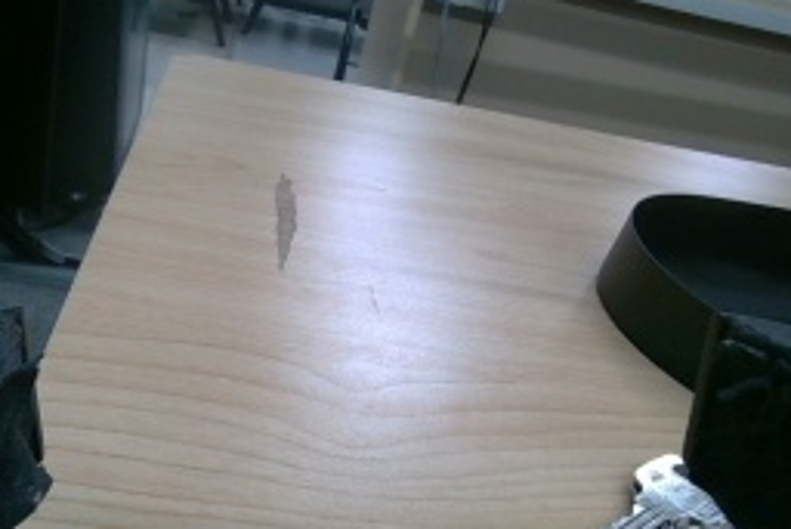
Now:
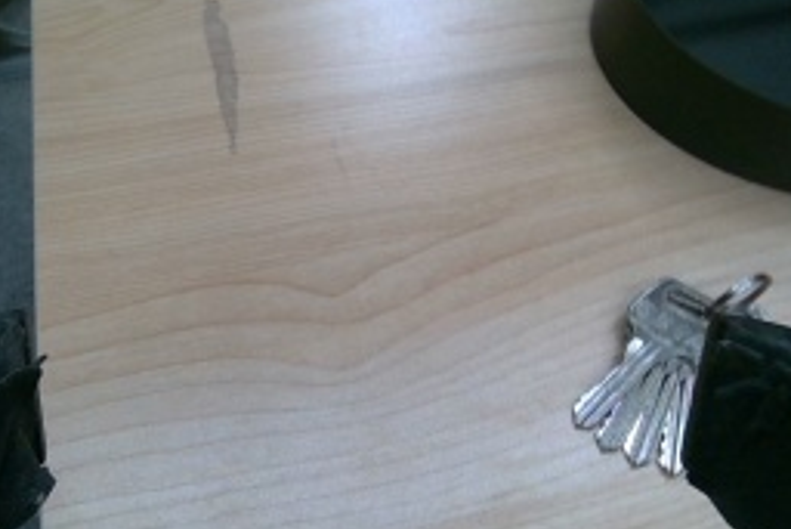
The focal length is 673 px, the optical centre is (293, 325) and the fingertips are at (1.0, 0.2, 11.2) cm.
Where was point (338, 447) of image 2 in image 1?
[334, 510]
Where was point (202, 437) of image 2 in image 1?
[193, 462]
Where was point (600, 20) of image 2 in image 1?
[607, 277]
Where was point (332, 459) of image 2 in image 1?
[325, 519]
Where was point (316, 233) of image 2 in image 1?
[344, 342]
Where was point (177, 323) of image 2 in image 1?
[194, 366]
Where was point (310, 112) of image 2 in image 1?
[352, 265]
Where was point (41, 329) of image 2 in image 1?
[58, 332]
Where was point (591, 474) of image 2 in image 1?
out of view
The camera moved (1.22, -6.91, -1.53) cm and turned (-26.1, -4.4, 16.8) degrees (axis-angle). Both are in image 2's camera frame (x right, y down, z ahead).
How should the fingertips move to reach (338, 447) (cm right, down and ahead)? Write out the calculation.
Match in image 1: (334, 510)
Lens distortion: small
Without the rotation = (334, 510) rotated by (26.1, 4.4, -16.8) degrees = (392, 174)
Disparity in y = 174 - 447 = -273 px
Pixels from centre = 174 - 325 = -151 px
Depth = (focal length * move down - pixels from centre * move ahead) / disparity = (673 * (-6.91) - (-151) * (-1.53)) / (-273) = (-4650.43 - 231.03) / (-273) = -4881.46 / (-273) = 17.9 cm
Right of the camera = (x - centre x) * depth / focal length = (338 - 293) * 17.9 / 673 = 1.2 cm
Down from the camera = (y - centre y) * depth / focal length = (447 - 325) * 17.9 / 673 = 3.2 cm
Offset = (right, down, depth) - fingertips = (1.2, 3.2, 17.9) - (1.0, 0.2, 11.2) = (0.2, 3.0, 6.7) cm
Between the fingers? no
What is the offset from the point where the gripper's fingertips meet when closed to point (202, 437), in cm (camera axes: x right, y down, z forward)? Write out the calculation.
Match in image 1: (193, 462)
Lens distortion: small
Without the rotation = (193, 462) rotated by (26.1, 4.4, -16.8) degrees = (243, 170)
Disparity in y = 170 - 437 = -267 px
Pixels from centre = 170 - 325 = -155 px
Depth = (focal length * move down - pixels from centre * move ahead) / disparity = (673 * (-6.91) - (-155) * (-1.53)) / (-267) = (-4650.43 - 237.15) / (-267) = -4887.58 / (-267) = 18.3 cm
Right of the camera = (x - centre x) * depth / focal length = (202 - 293) * 18.3 / 673 = -2.5 cm
Down from the camera = (y - centre y) * depth / focal length = (437 - 325) * 18.3 / 673 = 3.0 cm
Offset = (right, down, depth) - fingertips = (-2.5, 3.0, 18.3) - (1.0, 0.2, 11.2) = (-3.5, 2.8, 7.1) cm
Between the fingers? no
